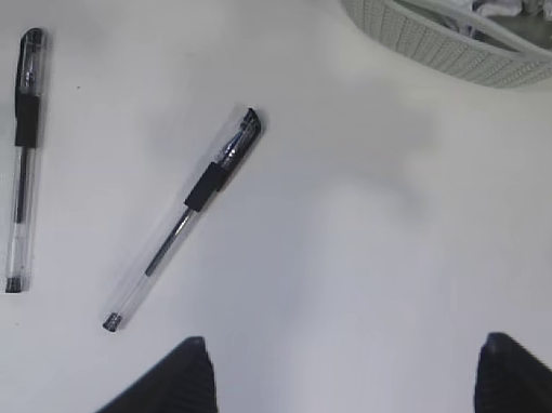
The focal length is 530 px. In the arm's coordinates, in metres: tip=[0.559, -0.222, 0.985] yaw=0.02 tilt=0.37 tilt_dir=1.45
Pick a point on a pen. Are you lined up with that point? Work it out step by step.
Pen: pixel (227, 161)
Spot straight below the gripper: (319, 261)
Gap right in the picture ≈ -0.052 m
Gap up in the picture ≈ 0.059 m
Picture right, in the arm's axes = (cos(yaw), sin(yaw)) = (cos(0.02), sin(0.02)) = (1.000, 0.020)
Picture up, in the arm's axes = (-sin(yaw), cos(yaw)) = (-0.020, 1.000)
Move = gap right * picture right + gap up * picture up = -0.052 * (1.000, 0.020) + 0.059 * (-0.020, 1.000) = (-0.053, 0.058) m
Goal = tip + move = (0.559, -0.222) + (-0.053, 0.058) = (0.506, -0.164) m
Distance to move = sqrt((-0.053)^2 + 0.058^2) = 0.079 m
Lined up (within 0.02 m)? 0.079 >= 0.02, so no
